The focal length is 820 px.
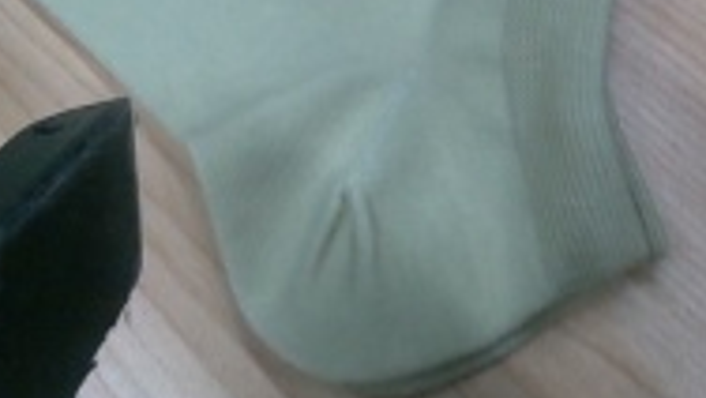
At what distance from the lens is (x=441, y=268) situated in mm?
149

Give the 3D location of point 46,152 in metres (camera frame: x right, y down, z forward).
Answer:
(-0.030, -0.005, 0.081)

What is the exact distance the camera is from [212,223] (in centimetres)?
15.5

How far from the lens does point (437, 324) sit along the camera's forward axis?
0.15 m

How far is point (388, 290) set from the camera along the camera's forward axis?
14.8 centimetres

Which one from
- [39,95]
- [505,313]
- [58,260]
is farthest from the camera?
[39,95]

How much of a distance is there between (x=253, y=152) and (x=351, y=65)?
1.03 inches

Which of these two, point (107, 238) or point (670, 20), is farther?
point (670, 20)

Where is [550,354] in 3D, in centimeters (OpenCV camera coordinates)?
(3.4, 2.7, 14.3)

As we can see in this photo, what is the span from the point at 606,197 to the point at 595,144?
10mm

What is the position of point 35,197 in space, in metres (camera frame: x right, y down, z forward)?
(-0.028, 0.000, 0.074)

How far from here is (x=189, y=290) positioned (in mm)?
152

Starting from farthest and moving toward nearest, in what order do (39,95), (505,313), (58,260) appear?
1. (39,95)
2. (505,313)
3. (58,260)

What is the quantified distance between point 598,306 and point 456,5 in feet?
0.21

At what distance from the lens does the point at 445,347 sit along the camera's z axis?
144 millimetres

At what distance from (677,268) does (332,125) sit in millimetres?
69

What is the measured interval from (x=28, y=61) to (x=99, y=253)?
9.9cm

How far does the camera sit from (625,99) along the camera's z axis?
15.6 centimetres

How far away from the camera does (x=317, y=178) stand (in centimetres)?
15.6

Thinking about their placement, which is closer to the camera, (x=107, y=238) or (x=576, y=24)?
(x=107, y=238)

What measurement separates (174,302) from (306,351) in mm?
26

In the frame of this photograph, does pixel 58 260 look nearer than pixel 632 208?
Yes

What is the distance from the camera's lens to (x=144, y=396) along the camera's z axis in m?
0.15
